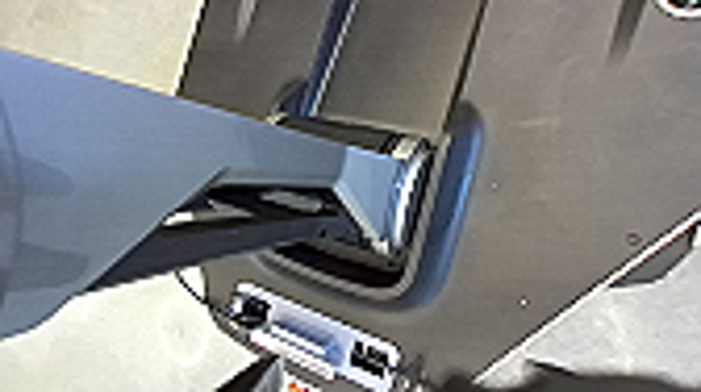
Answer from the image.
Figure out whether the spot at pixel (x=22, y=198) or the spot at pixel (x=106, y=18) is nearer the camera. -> the spot at pixel (x=22, y=198)
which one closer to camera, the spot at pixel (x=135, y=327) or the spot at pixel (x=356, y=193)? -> the spot at pixel (x=356, y=193)
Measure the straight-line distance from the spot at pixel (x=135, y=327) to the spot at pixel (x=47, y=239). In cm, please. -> 110.0 centimeters
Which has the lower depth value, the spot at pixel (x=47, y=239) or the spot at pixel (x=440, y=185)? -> the spot at pixel (x=47, y=239)
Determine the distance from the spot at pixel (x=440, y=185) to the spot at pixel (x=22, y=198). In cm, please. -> 31.5 centimeters
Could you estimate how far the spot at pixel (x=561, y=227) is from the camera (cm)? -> 34.9 centimeters
